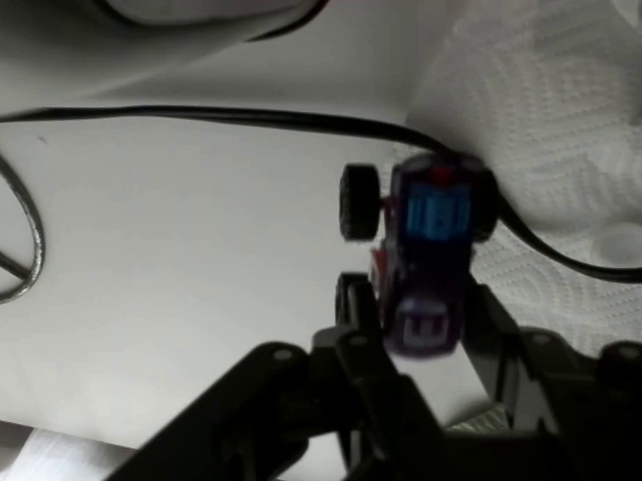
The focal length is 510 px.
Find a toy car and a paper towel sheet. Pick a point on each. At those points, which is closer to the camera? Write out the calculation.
Toy car: pixel (439, 203), depth ≈ 15.0 cm
Paper towel sheet: pixel (557, 93), depth ≈ 20.7 cm
Depths: 15.0 < 20.7
Closer: toy car
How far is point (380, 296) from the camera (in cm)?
16.7
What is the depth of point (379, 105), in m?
0.221
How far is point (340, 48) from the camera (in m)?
0.210
